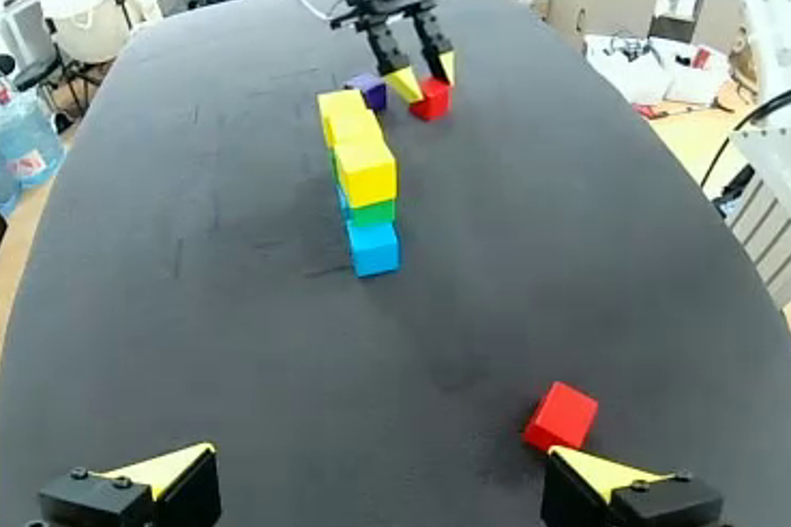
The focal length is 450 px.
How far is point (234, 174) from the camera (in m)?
0.395
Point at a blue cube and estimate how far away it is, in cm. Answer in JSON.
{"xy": [374, 245], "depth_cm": 30.1}
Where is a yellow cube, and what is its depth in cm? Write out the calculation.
Location: (365, 161)
Opposite edges: (361, 141), (373, 202)
Size in the image = sqrt((373 - 361)^2 + (202 - 141)^2) = 62 px
True size ≈ 3.9 cm
Depth = focal length * true size / size in the image = 450 * 3.9 / 62 = 28.3 cm
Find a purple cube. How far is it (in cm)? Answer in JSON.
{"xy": [380, 86], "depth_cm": 41.9}
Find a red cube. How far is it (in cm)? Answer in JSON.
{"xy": [564, 416], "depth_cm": 22.9}
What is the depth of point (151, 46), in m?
0.607
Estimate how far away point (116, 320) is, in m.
0.309
